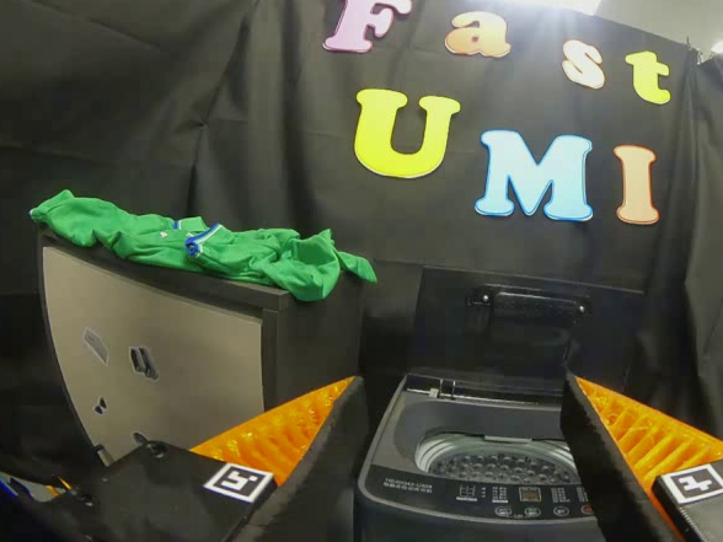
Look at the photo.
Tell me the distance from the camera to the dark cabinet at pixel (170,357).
The camera is 38.1 centimetres from the dark cabinet at pixel (170,357).
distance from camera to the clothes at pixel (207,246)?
35.3 centimetres.
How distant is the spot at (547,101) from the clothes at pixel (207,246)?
That's roughly 120.8 centimetres.
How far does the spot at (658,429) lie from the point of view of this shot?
8.7 centimetres.
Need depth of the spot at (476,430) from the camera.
58.3 centimetres, roughly.
